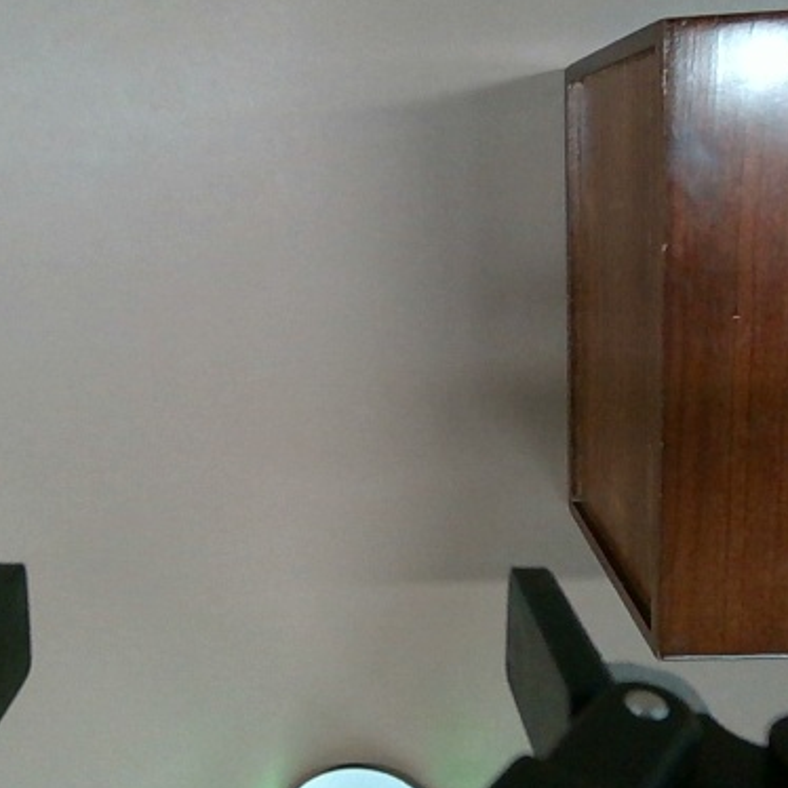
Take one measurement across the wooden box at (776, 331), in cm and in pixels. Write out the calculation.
Physical size ≈ 33.8 cm
Edges: (776, 13), (776, 652)
Apparent size = 652 - 13 = 639 px
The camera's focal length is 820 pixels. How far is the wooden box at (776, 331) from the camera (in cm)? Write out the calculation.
Distance = focal length * physical size / apparent size = 820 * 33.8 / 639 = 43.4 cm
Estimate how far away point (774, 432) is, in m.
0.427
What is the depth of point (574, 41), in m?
0.602
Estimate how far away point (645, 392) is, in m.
0.452
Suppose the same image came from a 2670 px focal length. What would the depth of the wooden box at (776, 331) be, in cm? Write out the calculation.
Distance = focal length * physical size / apparent size = 2670 * 33.8 / 639 = 141.2 cm
